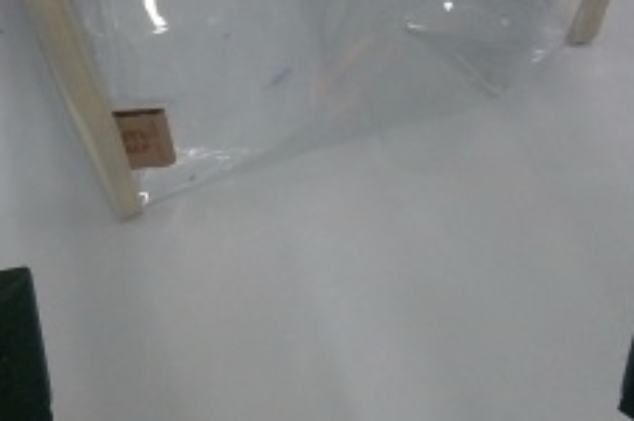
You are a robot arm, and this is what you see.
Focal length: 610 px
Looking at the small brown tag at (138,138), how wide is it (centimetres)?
About 1.6 centimetres, judging by the image.
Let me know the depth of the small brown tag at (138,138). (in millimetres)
216 millimetres or so.
